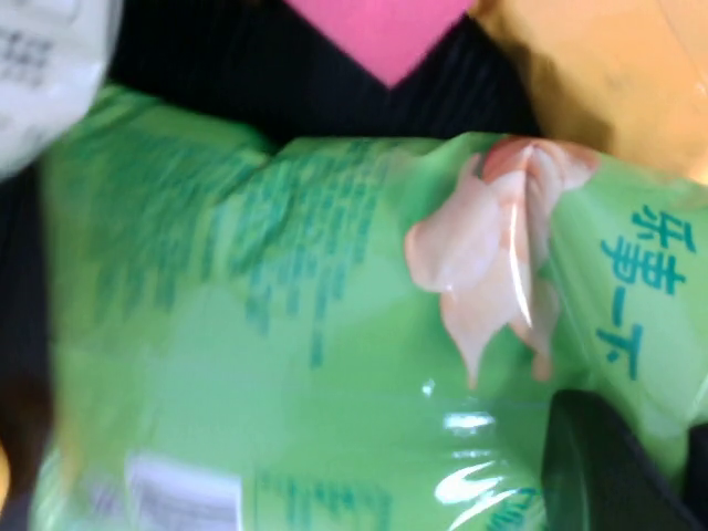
Of the spot at pixel (660, 501) and the spot at pixel (270, 45), the one with the larger depth is the spot at pixel (270, 45).
Between the spot at pixel (612, 508) and the spot at pixel (448, 43), the one more in the foreground is the spot at pixel (612, 508).
From the viewpoint of this photo, the spot at pixel (684, 446) is 3.7 inches away.
The distance between the lens and the spot at pixel (103, 336) is 5.4 inches.
From the spot at pixel (144, 69) to the spot at pixel (612, 508) it is 6.7 inches.
